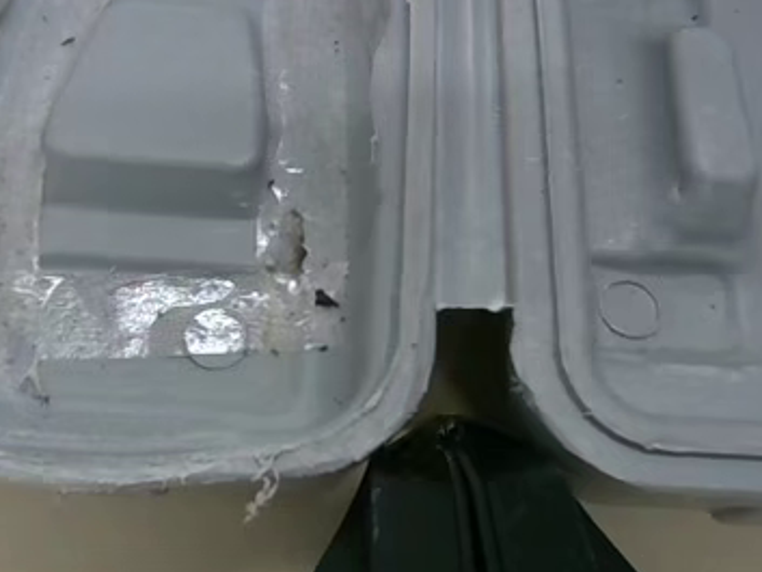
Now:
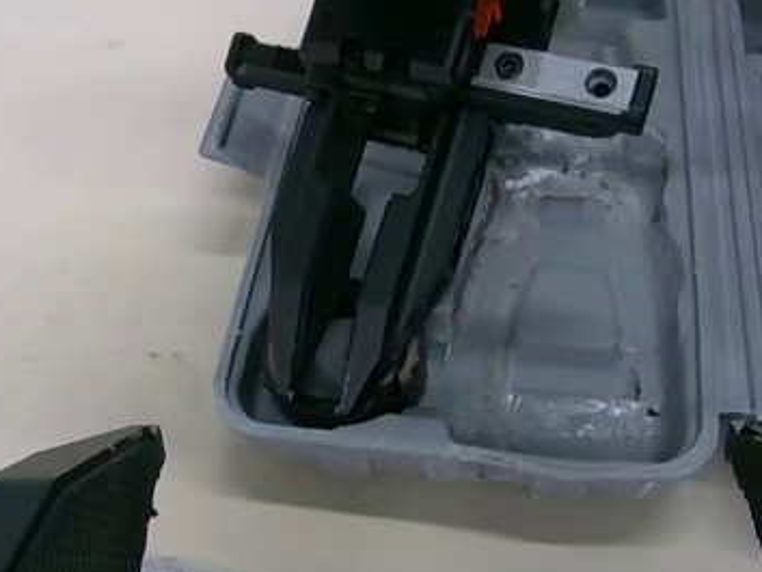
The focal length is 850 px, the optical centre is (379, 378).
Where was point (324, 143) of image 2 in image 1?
out of view
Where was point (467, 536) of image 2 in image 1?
out of view
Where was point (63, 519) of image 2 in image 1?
on the gripper
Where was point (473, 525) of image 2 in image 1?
out of view
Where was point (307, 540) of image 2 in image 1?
out of view
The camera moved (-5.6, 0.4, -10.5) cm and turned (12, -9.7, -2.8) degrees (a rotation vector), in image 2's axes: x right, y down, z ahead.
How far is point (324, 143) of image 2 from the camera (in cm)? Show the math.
Match in image 1: out of view, so can't triangulate
Estimated depth ≈ 20.0 cm
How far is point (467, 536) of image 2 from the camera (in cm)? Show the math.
Match in image 1: out of view, so can't triangulate
Estimated depth ≈ 20.1 cm
